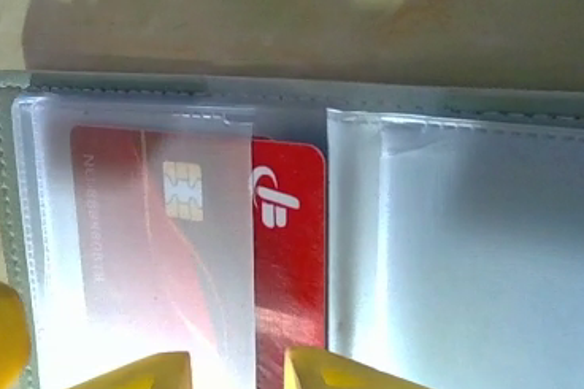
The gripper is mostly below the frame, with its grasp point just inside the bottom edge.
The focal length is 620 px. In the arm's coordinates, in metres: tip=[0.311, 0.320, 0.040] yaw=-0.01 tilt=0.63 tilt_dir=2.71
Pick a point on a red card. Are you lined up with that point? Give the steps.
Red card: pixel (288, 232)
Going straight down, the gripper lands at: (297, 327)
Offset right in the image ≈ -0.001 m
Offset up in the image ≈ 0.018 m
Image right, in the arm's axes = (cos(yaw), sin(yaw)) = (cos(-0.01), sin(-0.01)) = (1.000, -0.010)
Image up, in the arm's axes = (-sin(yaw), cos(yaw)) = (0.010, 1.000)
Move = offset right × image right + offset up × image up = -0.001 × (1.000, -0.010) + 0.018 × (0.010, 1.000) = (-0.001, 0.018) m
Target = tip + move = (0.311, 0.320) + (-0.001, 0.018) = (0.310, 0.338) m
Length of the move = √((-0.001)² + 0.018²) = 0.018 m
Lined up (within 0.02 m)? 0.018 < 0.02, so yes
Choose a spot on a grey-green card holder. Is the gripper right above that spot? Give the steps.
Grey-green card holder: pixel (540, 296)
Going straight down, the gripper lands at: (297, 327)
Offset right in the image ≈ 0.037 m
Offset up in the image ≈ 0.012 m
Image right, in the arm's axes = (cos(yaw), sin(yaw)) = (cos(-0.01), sin(-0.01)) = (1.000, -0.010)
Image up, in the arm's axes = (-sin(yaw), cos(yaw)) = (0.010, 1.000)
Move = offset right × image right + offset up × image up = 0.037 × (1.000, -0.010) + 0.012 × (0.010, 1.000) = (0.037, 0.012) m
Target = tip + move = (0.311, 0.320) + (0.037, 0.012) = (0.348, 0.332) m
Length of the move = √(0.037² + 0.012²) = 0.039 m
Lined up (within 0.02 m)? 0.039 ≥ 0.02, so no
